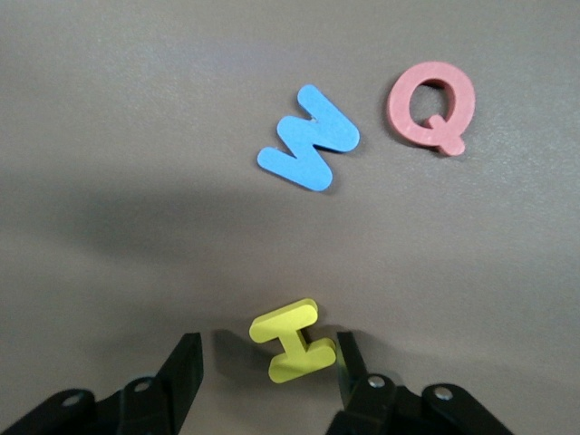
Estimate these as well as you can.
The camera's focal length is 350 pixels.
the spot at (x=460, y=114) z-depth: 135 mm
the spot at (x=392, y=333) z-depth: 155 mm
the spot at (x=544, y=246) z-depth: 144 mm
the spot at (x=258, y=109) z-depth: 150 mm
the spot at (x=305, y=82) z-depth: 147 mm
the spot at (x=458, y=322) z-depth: 152 mm
